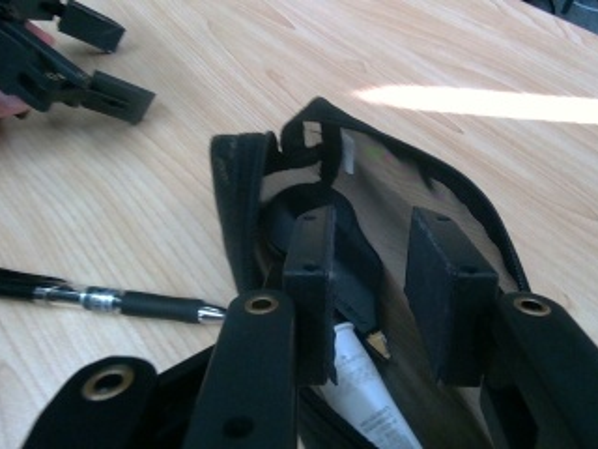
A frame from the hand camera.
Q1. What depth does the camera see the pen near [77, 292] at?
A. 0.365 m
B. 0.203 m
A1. B.

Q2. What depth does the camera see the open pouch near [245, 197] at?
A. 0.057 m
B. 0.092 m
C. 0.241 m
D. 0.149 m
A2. D.

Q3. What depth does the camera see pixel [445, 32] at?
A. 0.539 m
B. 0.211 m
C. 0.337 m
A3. C.

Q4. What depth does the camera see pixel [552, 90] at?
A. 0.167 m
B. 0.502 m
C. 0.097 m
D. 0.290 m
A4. D.

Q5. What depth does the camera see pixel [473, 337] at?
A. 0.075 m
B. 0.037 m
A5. A.

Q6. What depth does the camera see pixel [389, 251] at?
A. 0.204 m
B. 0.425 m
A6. A.

